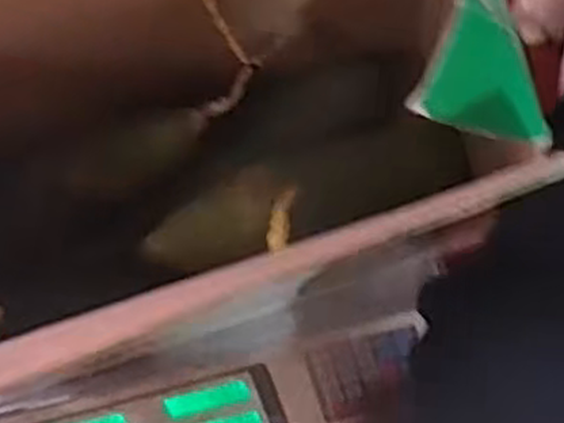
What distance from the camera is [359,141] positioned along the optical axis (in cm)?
58.4

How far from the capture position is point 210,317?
583 mm

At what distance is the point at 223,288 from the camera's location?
579 mm

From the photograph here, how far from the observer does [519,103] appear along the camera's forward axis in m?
0.316

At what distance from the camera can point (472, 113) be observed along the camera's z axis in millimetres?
304

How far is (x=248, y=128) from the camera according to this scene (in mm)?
572

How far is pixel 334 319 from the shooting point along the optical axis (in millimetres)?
601

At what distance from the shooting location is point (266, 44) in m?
0.487

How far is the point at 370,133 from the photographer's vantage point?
22.96 inches
